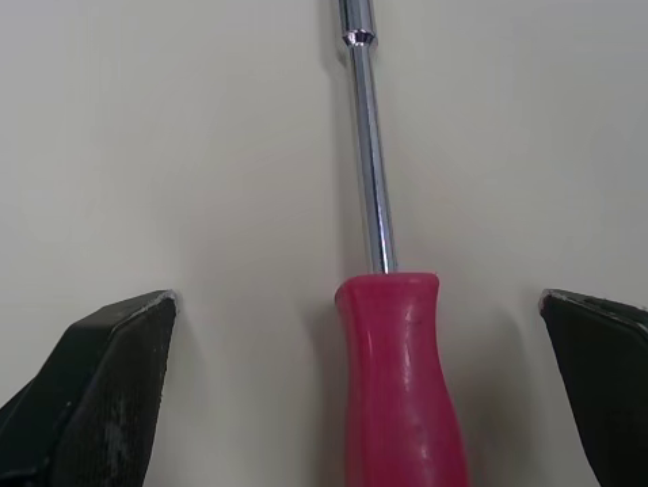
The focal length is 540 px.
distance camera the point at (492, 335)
Roughly 10.5cm.
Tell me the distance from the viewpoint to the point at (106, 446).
About 6.6cm from the camera.
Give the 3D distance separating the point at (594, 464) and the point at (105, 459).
It comes to 7.3cm.
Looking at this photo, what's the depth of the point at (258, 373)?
It's 10.0cm away.
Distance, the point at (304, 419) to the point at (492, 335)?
4.0cm or so.
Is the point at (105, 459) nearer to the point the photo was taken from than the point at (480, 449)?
Yes
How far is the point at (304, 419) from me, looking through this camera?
Depth: 9.9cm.
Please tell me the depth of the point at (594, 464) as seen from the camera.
It's 8.3cm away.
